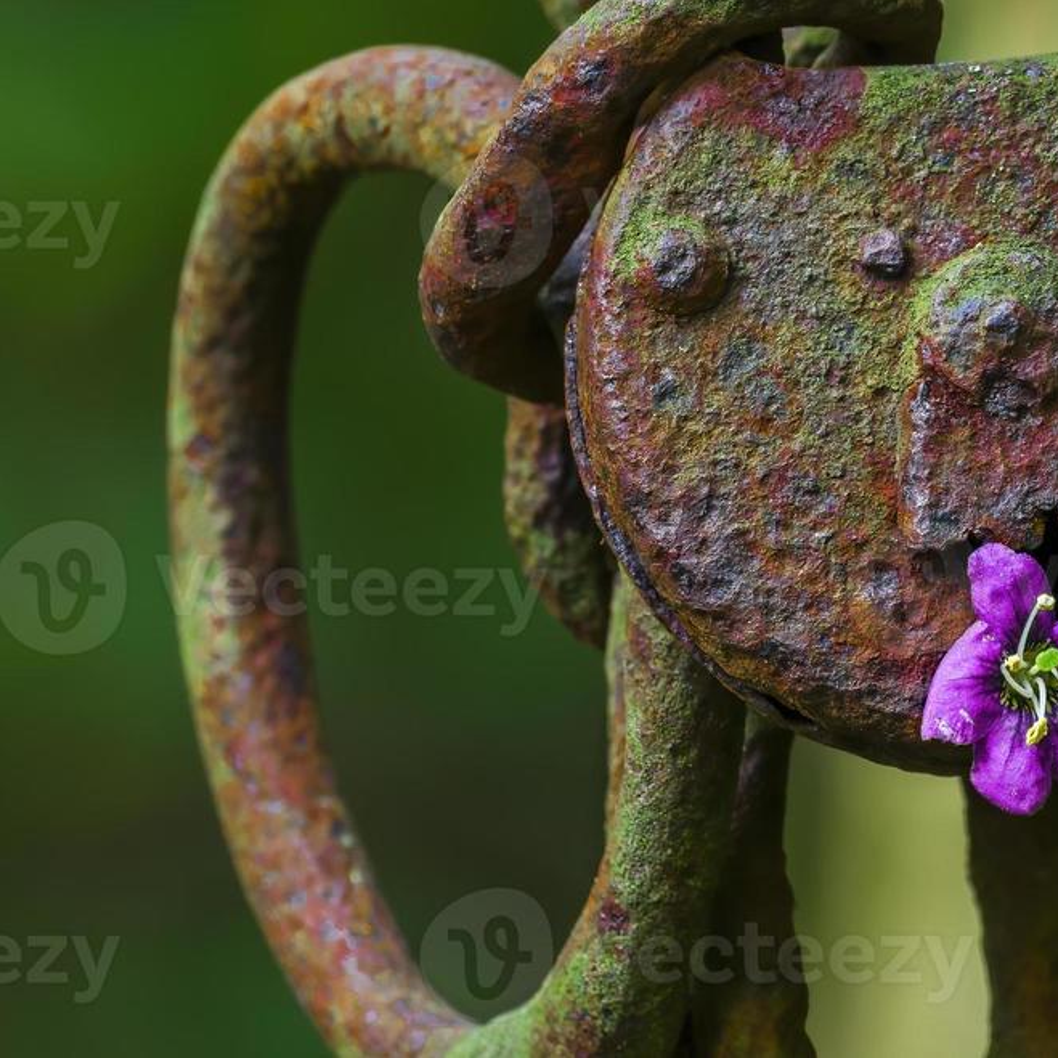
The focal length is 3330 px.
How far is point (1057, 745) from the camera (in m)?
0.320
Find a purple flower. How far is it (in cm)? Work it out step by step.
Pixel: (1039, 684)
Edge pixels: (1007, 809), (1044, 570)
Span in pixels = sqrt((1044 - 1007)^2 + (809 - 570)^2) = 242 px
Real span ≈ 2.3 cm
Depth = focal length * real span / span in pixels = 3330 * 2.3 / 242 = 31.6 cm
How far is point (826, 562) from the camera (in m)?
0.324
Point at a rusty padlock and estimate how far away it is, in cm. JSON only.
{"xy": [935, 257], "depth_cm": 32.8}
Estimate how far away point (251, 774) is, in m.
0.406
